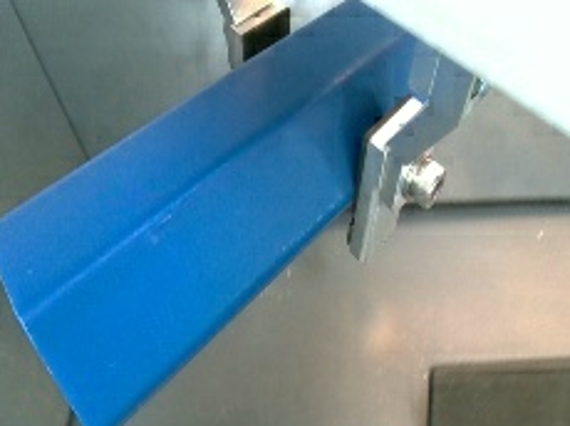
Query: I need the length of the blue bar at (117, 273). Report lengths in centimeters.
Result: The estimated length of the blue bar at (117, 273) is 11.3 cm.
